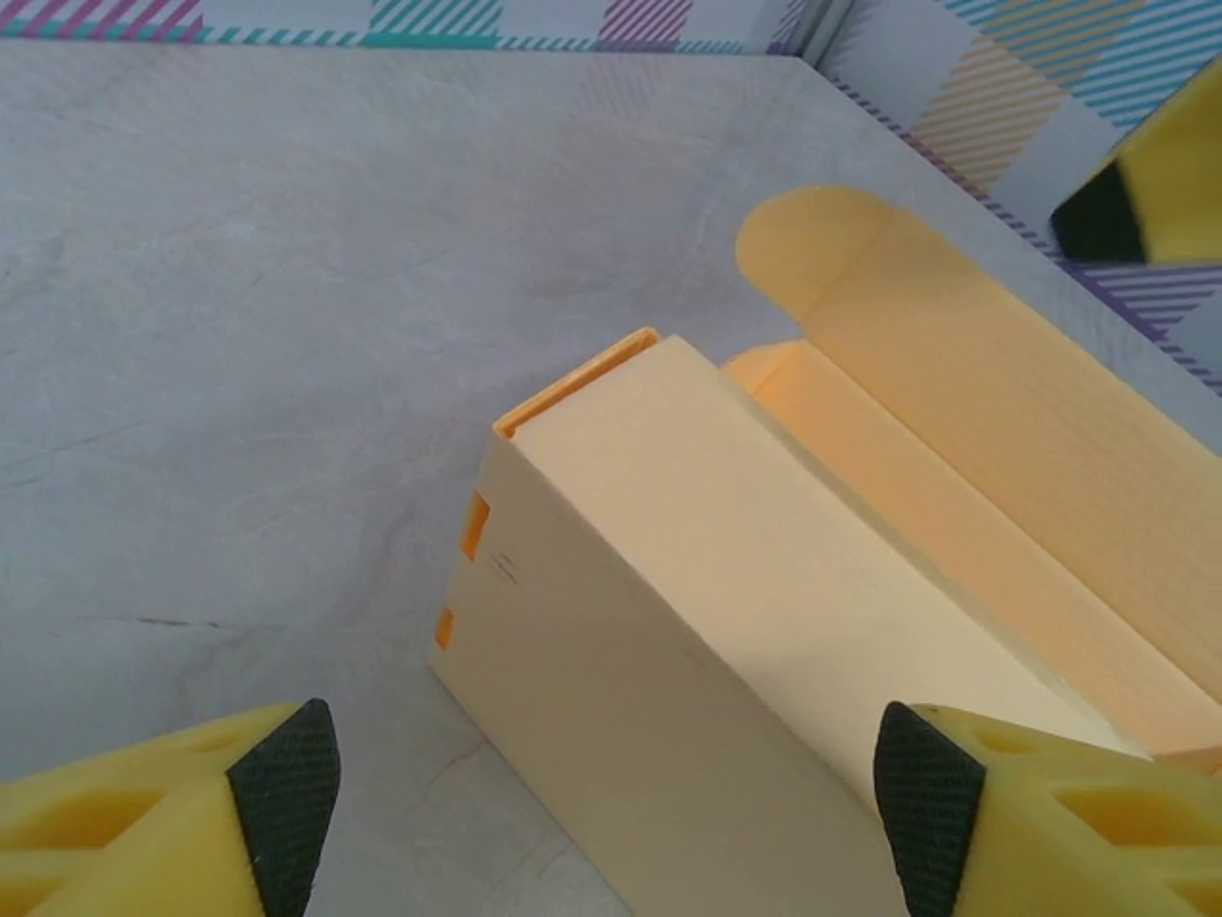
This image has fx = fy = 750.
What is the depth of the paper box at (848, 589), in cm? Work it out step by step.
Physical size ~ 16.0 cm
Edges: (564, 823), (1111, 375)
Size in the image = sqrt((1111 - 564)**2 + (823 - 375)**2) = 707 px
Depth = focal length * physical size / size in the image = 750 * 16.0 / 707 = 17.0 cm
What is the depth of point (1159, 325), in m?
0.557
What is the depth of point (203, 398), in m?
0.218
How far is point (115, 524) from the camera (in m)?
0.186
